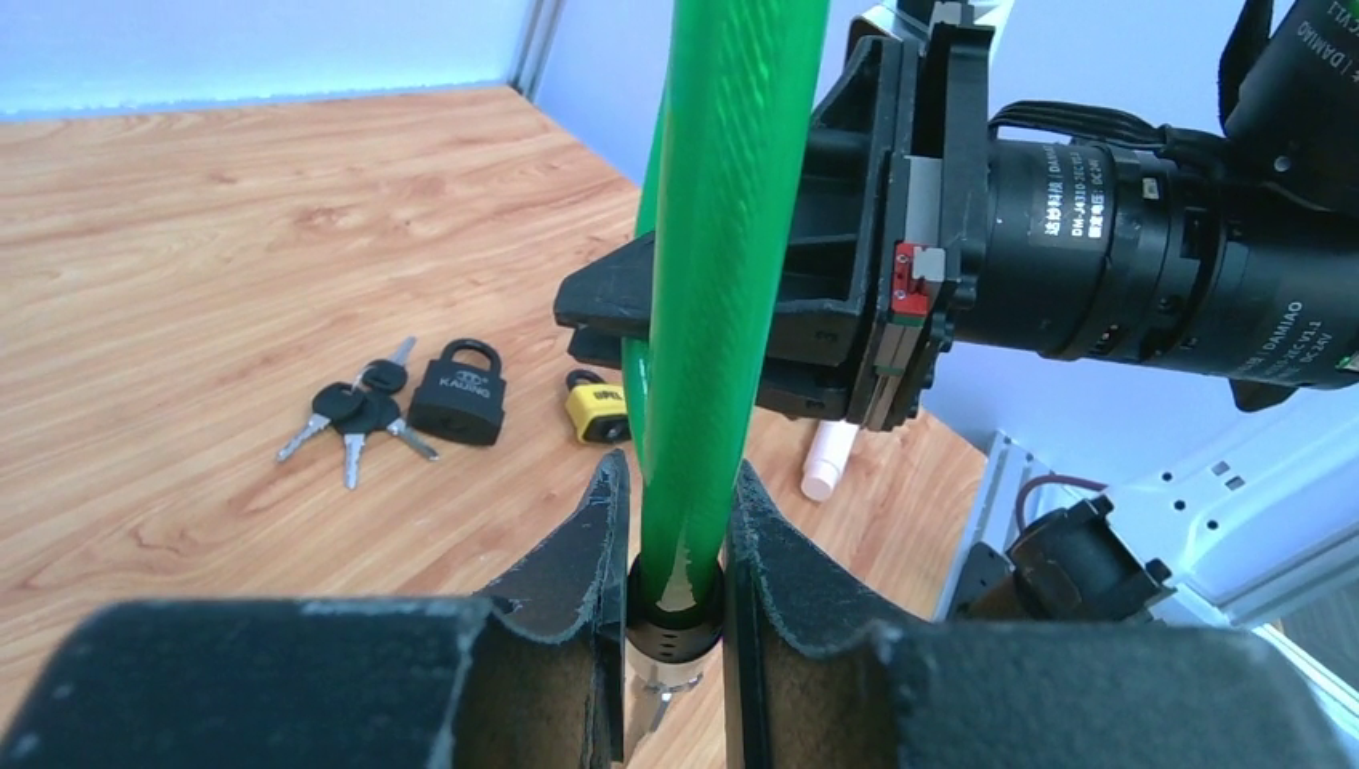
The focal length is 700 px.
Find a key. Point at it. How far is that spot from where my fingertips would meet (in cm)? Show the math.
Where the fingertips would meet: pixel (685, 472), depth: about 14.9 cm
Key: pixel (388, 412), depth: about 42.9 cm
Ahead = object depth - fingertip depth = 42.9 - 14.9 = 28.0 cm
Right of the fingertips: about -18.7 cm
Down from the fingertips: about -0.4 cm
Total distance = sqrt(ahead^2 + right^2 + down^2) = sqrt(28.0^2 + (-18.7)^2 + (-0.4)^2) = 33.7 cm
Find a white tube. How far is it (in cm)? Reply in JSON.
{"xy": [822, 468], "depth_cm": 54.9}
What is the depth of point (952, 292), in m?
0.151
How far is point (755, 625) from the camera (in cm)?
7.2
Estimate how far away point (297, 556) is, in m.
0.352
